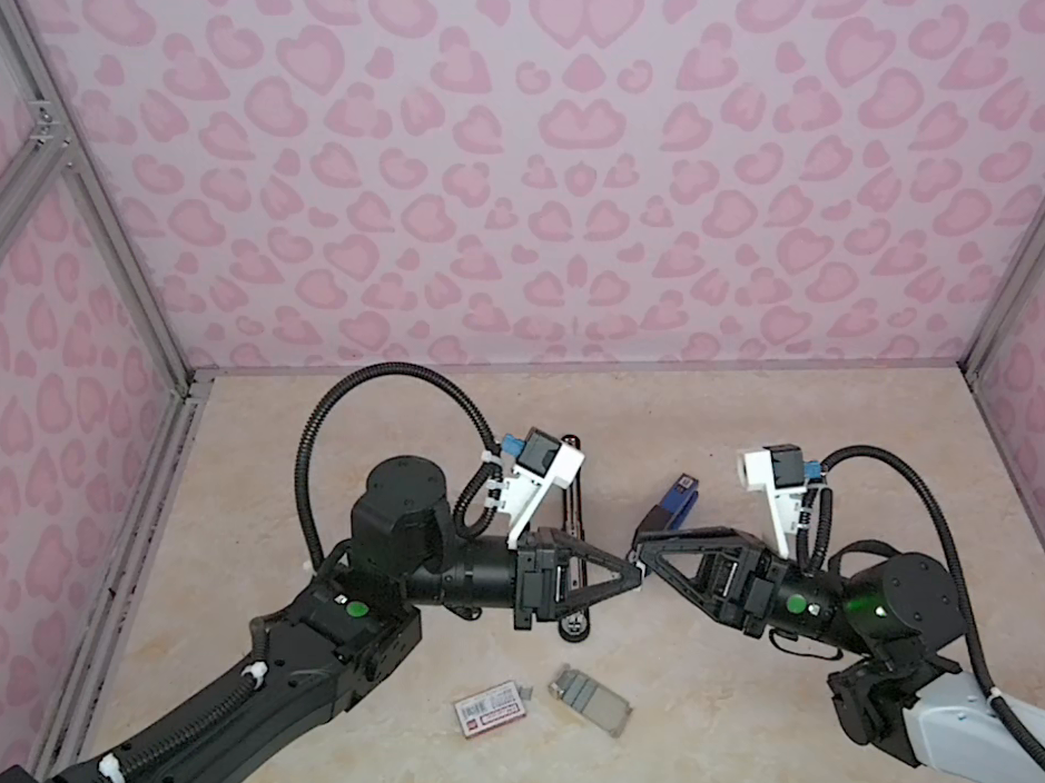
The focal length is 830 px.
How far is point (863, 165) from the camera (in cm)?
102.4
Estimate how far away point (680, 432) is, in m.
1.16
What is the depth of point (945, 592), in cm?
59.3
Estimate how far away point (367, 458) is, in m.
1.12
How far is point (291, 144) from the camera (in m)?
0.99
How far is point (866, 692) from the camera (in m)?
0.64
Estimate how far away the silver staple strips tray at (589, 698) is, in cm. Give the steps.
Real size ≈ 9.4 cm
Endpoints: (552, 674), (626, 723)
Apparent size = sqrt((626 - 552)^2 + (723 - 674)^2) = 89 px
Distance = focal length * real size / apparent size = 830 * 9.4 / 89 = 87.7 cm
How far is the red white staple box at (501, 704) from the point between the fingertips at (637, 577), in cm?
31.2
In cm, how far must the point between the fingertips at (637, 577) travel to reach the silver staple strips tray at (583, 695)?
30.3
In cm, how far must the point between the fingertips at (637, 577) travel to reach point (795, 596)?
12.3
